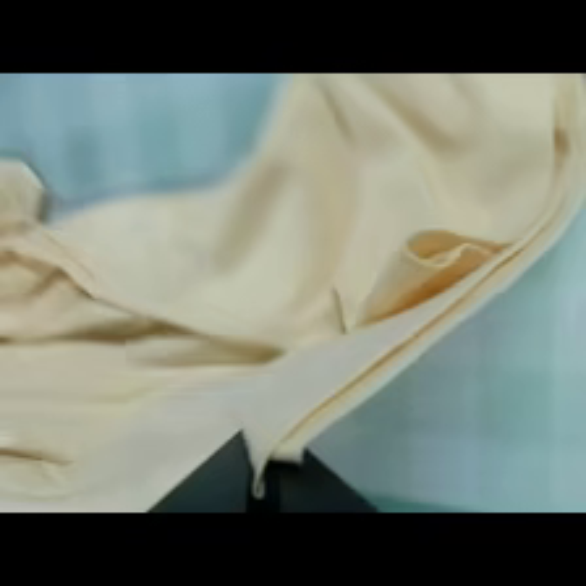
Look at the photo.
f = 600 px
Operator: Is the separation between point 294,493 and the camera under 8 cm?
(A) Yes
(B) No
Robot: B
Operator: Has point 228,480 got more than 6.4 cm of space between it and the camera?
(A) Yes
(B) No
Robot: A
Operator: Find the distance between point 228,480 and point 296,477.
Robot: 1.7 cm
Operator: How far is it from point 294,493 over to point 302,480?
Robot: 0.6 cm
Operator: please estimate depth for point 275,466
(A) 26.9 cm
(B) 16.3 cm
Robot: B
Operator: need distance point 275,466 to point 231,469
Robot: 1.4 cm
Operator: Let me know the depth of point 550,320.
(A) 53.1 cm
(B) 31.5 cm
(C) 18.7 cm
Robot: B
Operator: Find the depth of point 231,469.
(A) 34.1 cm
(B) 15.6 cm
Robot: B
